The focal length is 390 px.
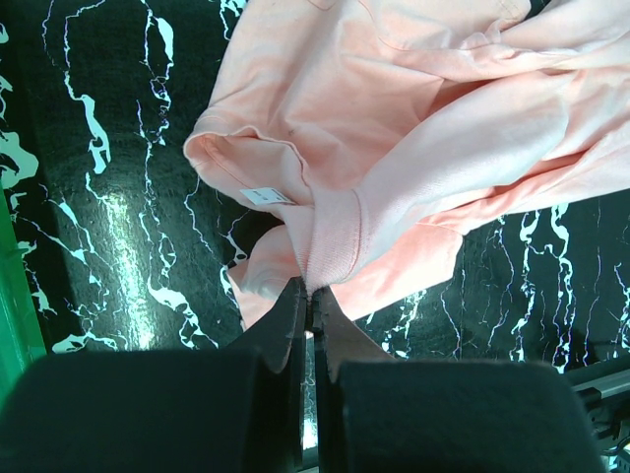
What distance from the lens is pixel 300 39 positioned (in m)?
0.276

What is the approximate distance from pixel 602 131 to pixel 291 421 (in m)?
0.395

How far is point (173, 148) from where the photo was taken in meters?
0.278

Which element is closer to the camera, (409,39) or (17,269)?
(17,269)

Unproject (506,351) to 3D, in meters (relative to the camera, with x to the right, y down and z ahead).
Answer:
(0.206, 0.120, 0.413)

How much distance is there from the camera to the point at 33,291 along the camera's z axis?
0.270 m

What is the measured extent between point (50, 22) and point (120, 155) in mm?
89

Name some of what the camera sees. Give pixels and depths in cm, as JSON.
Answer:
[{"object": "pink shirt", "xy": [394, 118], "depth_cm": 30.2}, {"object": "white neck label", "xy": [266, 195], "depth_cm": 25.9}]

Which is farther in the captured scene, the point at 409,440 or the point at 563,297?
the point at 563,297

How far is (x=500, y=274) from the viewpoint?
1.275ft

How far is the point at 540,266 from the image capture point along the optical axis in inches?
15.82

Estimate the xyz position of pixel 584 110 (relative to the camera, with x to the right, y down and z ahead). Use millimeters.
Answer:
(223, -108, 317)

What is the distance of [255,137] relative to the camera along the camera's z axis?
0.892 ft

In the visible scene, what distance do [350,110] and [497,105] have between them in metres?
0.115

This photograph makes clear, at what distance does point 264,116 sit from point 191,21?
0.266 feet

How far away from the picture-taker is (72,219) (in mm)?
269

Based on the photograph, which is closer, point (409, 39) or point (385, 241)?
point (385, 241)

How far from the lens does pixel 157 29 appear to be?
0.852ft
